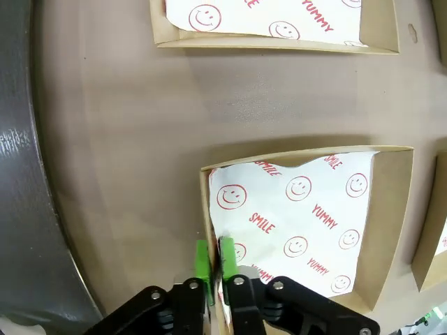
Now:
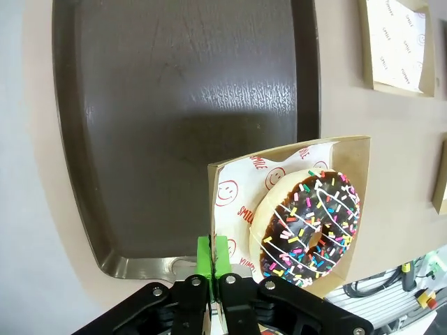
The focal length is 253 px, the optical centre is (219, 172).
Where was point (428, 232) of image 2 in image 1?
[405, 303]
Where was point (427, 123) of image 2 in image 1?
[402, 120]
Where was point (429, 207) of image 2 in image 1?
[407, 272]
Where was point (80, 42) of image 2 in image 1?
out of view
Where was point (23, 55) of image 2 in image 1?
out of view
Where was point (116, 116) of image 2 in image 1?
out of view
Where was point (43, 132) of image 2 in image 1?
out of view
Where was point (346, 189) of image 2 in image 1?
out of view
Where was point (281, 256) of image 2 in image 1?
out of view
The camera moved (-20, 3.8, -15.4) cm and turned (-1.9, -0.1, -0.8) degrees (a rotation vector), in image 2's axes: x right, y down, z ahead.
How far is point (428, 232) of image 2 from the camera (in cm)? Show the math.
Same point in image 1: (405, 303)
Lens distortion: too large to triangulate
Estimated depth ≈ 38.5 cm
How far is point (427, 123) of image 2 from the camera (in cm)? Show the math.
Same point in image 1: (402, 120)
Lens distortion: too large to triangulate
Estimated depth ≈ 30.7 cm
